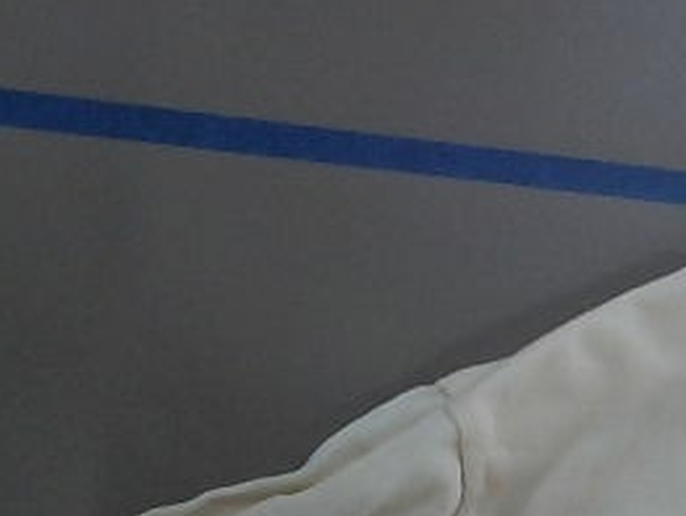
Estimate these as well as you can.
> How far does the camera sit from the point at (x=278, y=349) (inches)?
Its depth is about 12 inches.
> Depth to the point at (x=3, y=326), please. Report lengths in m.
Roughly 0.31 meters from the viewpoint.
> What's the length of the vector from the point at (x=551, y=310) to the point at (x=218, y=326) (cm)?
My estimate is 9 centimeters.
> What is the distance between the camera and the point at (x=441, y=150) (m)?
It's roughly 0.33 meters from the lens.
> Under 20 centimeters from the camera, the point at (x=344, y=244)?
no
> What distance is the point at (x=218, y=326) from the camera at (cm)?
Roughly 32 centimeters.
